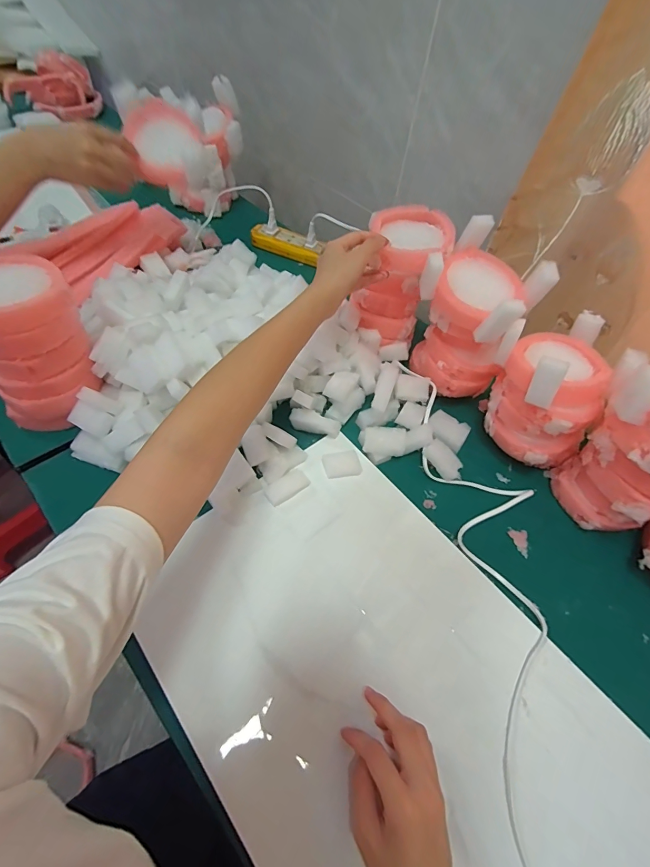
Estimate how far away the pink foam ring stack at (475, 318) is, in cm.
47.9
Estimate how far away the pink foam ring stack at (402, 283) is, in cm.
52.5
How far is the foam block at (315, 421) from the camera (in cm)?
48.5
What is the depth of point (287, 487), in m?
0.435
